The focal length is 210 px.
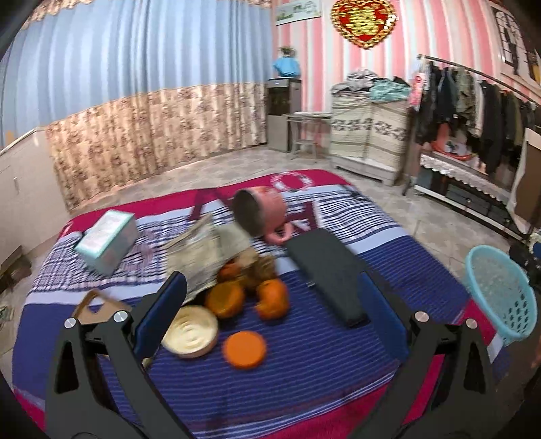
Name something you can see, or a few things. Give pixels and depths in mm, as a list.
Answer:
- pink mug [262,214]: 294 mm
- cream round lid [189,331]: 187 mm
- crumpled paper wrapper [206,253]: 223 mm
- black flat case [326,274]: 243 mm
- orange round lid [244,349]: 167 mm
- pale teal carton [106,241]: 240 mm

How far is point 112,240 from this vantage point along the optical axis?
24.8cm

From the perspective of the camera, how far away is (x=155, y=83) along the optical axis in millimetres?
1613

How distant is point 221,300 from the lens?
0.663 feet

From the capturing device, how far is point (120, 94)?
55.66 inches

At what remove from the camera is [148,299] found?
7.6 centimetres

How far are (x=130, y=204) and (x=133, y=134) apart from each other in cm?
190.4

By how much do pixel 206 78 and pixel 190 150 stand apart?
3.008 feet

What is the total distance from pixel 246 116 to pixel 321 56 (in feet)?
4.30

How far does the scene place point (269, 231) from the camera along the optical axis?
0.31m

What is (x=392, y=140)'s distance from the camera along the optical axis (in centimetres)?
155.0

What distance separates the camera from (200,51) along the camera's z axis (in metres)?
1.77

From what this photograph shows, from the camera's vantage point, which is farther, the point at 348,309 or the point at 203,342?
the point at 348,309

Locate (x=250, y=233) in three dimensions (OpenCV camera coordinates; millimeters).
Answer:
(-31, 28, 321)

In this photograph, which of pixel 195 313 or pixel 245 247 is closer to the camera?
pixel 195 313

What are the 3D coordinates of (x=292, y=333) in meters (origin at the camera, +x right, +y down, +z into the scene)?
(0.023, 0.123, 0.191)

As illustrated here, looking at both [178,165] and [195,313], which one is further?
[178,165]

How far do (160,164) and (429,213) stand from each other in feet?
8.87
